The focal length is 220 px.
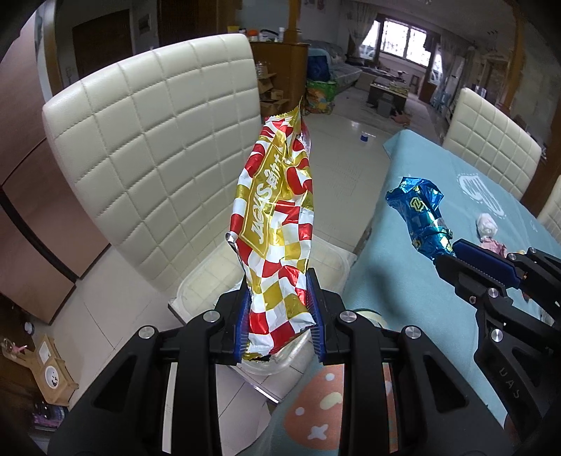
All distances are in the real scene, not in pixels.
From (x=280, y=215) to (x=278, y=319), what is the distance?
68 mm

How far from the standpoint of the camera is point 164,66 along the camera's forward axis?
0.749 ft

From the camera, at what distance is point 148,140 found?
26.4 cm

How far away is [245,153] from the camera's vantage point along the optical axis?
45.8 cm

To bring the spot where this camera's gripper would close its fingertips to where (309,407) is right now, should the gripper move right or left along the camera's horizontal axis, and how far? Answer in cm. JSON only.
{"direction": "right", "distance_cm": 2.5}

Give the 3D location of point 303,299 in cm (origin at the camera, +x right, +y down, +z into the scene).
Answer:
(1.2, 3.7, 10.3)

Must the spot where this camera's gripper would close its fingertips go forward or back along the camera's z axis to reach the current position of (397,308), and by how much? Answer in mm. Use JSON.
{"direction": "forward", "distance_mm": 55}

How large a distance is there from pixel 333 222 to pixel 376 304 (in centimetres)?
111.4

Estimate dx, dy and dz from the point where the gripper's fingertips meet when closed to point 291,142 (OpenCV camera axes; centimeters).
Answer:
(1.0, -10.2, 3.8)

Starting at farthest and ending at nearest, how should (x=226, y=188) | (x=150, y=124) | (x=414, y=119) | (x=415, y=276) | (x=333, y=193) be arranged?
(x=414, y=119), (x=333, y=193), (x=226, y=188), (x=150, y=124), (x=415, y=276)

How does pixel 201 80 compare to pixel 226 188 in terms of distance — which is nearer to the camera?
pixel 201 80

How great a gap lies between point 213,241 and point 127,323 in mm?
797

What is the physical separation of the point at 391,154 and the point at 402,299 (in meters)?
0.45

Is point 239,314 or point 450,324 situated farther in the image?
point 450,324

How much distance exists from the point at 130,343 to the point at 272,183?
127 mm

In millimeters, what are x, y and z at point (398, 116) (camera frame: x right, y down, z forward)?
(1705, -1557, 2491)

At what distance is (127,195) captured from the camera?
26.4 cm

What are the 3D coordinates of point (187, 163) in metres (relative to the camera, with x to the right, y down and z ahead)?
(-0.164, -0.110, 0.350)

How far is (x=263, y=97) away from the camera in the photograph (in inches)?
74.10

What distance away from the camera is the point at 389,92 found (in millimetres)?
2384

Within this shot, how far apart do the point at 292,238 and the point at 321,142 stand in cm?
194.6

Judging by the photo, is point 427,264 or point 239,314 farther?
point 427,264

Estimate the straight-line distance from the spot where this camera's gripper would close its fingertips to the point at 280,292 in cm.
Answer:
2.4

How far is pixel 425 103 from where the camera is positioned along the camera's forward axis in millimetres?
3888

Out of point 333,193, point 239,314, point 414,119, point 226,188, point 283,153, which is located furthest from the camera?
point 414,119

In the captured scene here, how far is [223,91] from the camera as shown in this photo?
331 millimetres

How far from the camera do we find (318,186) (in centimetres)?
147.1
